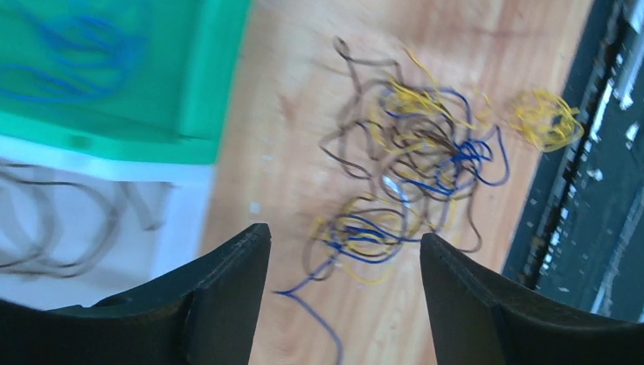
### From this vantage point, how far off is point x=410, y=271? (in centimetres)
Looks like 30.3 centimetres.

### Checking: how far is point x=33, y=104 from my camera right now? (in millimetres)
209 millimetres.

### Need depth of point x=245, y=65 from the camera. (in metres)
It's 0.260 metres away.

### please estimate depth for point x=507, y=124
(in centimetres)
Close to 28.6 centimetres.

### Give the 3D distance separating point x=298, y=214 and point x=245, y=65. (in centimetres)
Estimated: 11.1 centimetres.

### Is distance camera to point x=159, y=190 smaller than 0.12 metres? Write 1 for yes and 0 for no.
0

